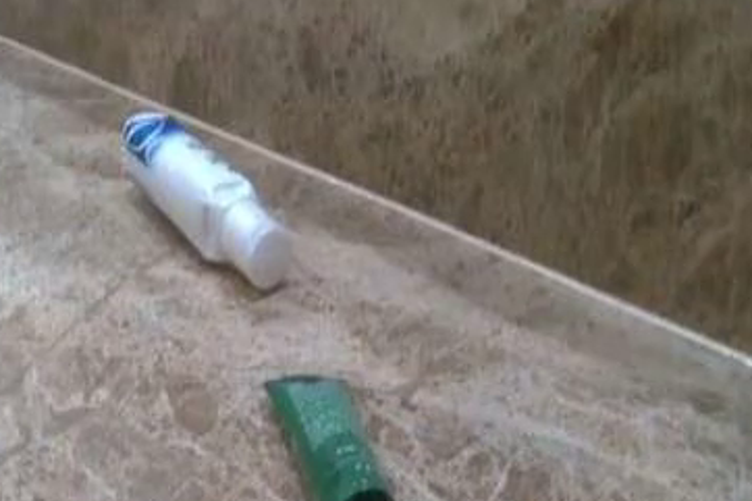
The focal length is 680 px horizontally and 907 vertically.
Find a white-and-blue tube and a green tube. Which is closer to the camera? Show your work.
White-and-blue tube: pixel (204, 198), depth ~ 35.6 cm
Green tube: pixel (337, 487), depth ~ 22.1 cm
Compare the depths: 22.1 < 35.6
Closer to the camera: green tube
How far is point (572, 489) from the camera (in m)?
0.262
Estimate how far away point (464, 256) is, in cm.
38.4
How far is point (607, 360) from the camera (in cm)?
31.9
